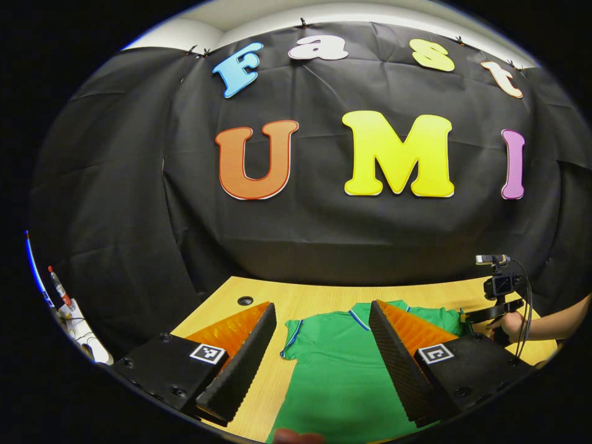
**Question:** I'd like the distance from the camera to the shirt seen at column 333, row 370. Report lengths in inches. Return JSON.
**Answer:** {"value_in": 11.2}

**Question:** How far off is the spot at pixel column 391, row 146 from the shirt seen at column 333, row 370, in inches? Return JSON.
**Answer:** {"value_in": 25.3}

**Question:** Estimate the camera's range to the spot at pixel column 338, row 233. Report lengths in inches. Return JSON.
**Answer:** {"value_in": 22.3}

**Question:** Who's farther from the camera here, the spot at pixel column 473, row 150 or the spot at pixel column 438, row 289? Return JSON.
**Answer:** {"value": "spot at pixel column 438, row 289"}

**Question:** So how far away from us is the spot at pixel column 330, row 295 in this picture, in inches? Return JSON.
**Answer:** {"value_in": 22.1}

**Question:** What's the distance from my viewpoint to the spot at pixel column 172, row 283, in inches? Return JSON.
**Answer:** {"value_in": 25.0}

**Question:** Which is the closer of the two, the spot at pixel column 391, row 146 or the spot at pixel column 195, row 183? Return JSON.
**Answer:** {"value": "spot at pixel column 391, row 146"}

